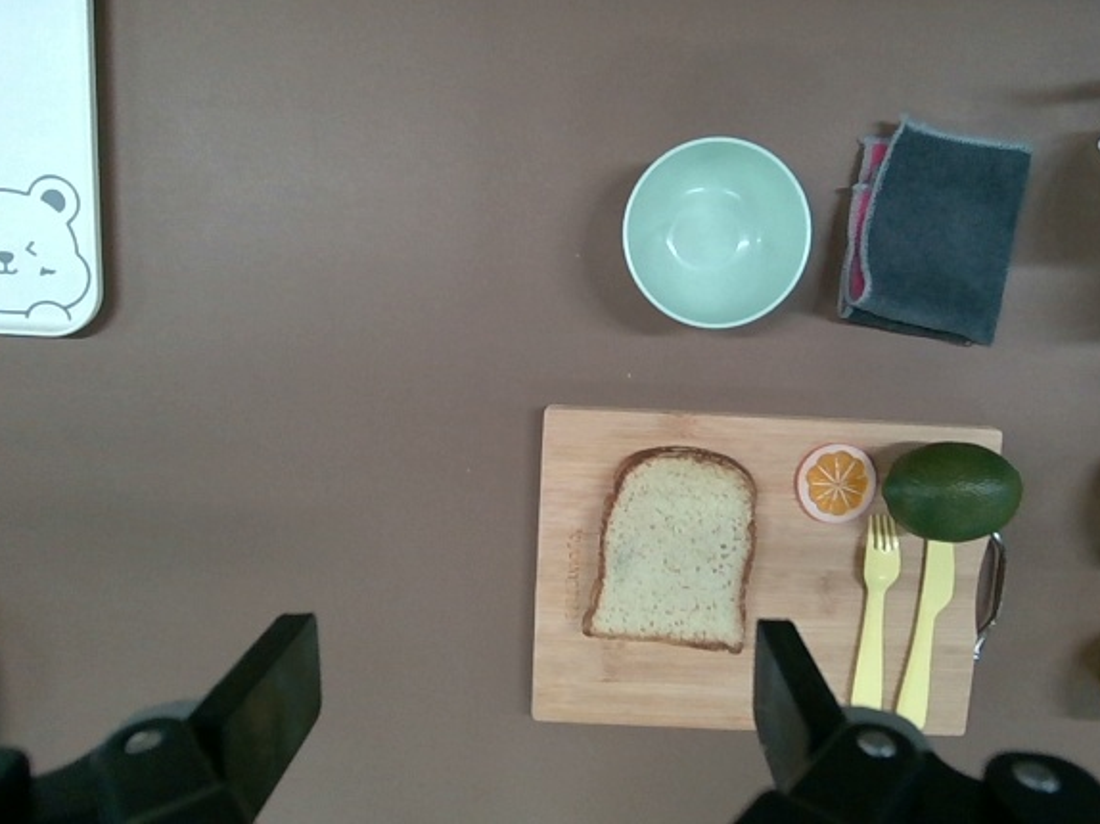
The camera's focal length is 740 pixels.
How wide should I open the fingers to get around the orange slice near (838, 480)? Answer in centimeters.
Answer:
Close to 5.7 cm.
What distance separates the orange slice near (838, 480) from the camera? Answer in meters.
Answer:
The orange slice near (838, 480) sits about 0.525 m away.
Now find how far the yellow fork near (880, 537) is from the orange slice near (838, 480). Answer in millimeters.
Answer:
About 52 mm, straight-line.
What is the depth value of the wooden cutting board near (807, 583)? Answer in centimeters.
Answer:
It's roughly 54.0 cm from the lens.
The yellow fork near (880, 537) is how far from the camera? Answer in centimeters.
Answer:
52.7 cm from the camera.
